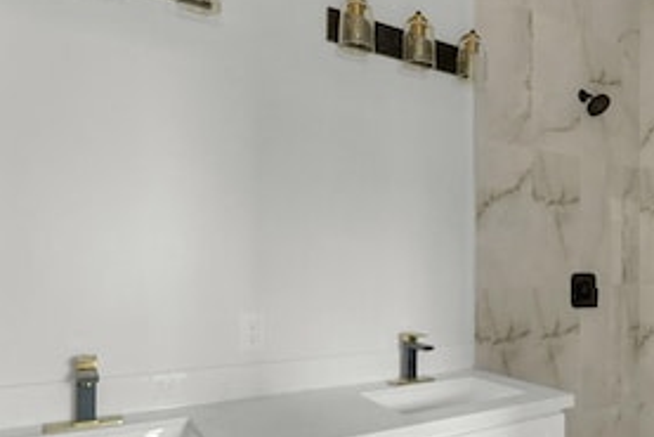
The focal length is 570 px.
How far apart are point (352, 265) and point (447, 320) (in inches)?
17.2

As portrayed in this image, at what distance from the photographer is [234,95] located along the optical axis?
1.84 metres

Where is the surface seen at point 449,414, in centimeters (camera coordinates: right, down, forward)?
(34, 54, 149)

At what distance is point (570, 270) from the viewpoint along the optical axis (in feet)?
7.59

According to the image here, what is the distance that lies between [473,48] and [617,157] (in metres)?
0.95

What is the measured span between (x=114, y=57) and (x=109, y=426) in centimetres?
94

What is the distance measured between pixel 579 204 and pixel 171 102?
165 cm

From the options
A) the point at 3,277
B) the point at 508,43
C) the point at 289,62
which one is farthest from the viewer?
the point at 508,43

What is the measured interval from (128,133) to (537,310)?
1.57 m

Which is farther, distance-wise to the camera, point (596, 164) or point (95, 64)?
point (596, 164)

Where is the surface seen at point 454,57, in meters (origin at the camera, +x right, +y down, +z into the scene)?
(0.50, -0.60, 2.12)

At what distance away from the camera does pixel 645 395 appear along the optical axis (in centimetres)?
237

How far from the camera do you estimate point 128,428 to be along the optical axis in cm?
155

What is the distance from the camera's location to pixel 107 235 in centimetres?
170

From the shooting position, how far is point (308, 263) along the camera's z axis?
1891 millimetres

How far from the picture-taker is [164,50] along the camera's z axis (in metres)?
1.78

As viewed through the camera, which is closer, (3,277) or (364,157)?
(3,277)

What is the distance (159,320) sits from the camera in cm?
172

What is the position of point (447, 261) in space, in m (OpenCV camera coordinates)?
(0.47, 0.16, 2.09)

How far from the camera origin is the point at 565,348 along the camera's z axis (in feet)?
7.45

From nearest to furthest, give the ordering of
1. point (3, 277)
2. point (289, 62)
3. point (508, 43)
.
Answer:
point (3, 277)
point (289, 62)
point (508, 43)

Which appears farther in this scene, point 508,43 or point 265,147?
point 508,43

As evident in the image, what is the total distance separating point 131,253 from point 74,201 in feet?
0.58
